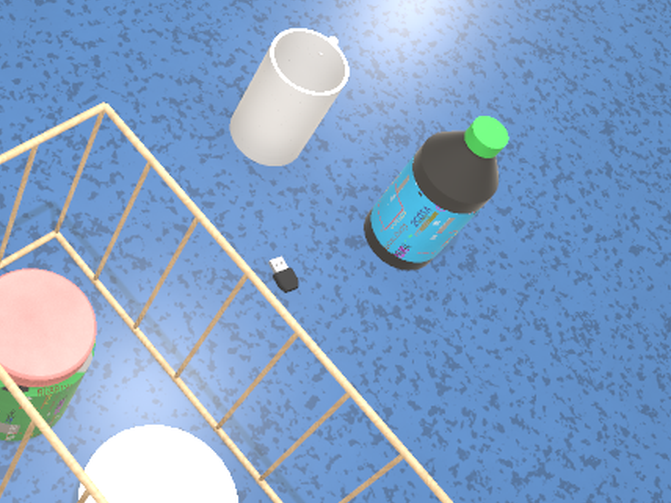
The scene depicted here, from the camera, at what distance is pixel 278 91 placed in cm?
90.7

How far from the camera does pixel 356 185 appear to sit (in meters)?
1.01

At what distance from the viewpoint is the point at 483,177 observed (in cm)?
89.0

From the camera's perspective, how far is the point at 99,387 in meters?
0.82

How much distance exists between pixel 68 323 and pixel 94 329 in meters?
0.02

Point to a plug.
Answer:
(284, 275)

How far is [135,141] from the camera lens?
0.72 metres

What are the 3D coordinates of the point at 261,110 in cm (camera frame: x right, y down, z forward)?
(-6.1, -11.6, 93.2)

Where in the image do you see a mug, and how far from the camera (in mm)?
[284,107], 915 mm

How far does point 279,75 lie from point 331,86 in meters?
0.07

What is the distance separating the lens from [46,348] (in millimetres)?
702

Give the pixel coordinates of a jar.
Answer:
(30,348)

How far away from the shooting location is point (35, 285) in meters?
0.72

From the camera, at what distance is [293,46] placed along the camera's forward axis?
3.098 feet

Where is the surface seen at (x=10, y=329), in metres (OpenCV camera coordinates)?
(-0.202, 0.049, 0.698)
